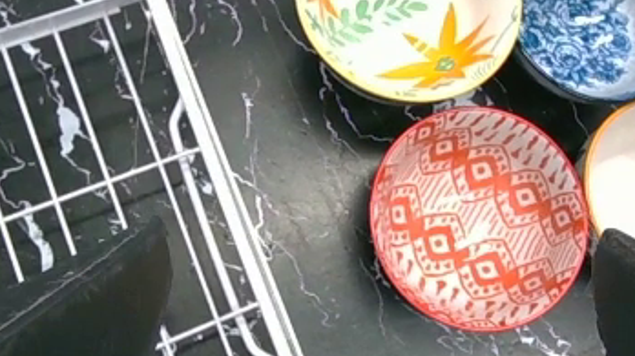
The red bowl at (478, 210) lands on which side, left or right, if the image is flipped top-to-bottom? right
Which side should I shove the blue-flowered round bowl at (608, 6) from, left or right, so it slides out of the frame across the more distant side edge? right
Rotating the image by a half turn, which half holds the blue-flowered round bowl at (608, 6), left or right? left
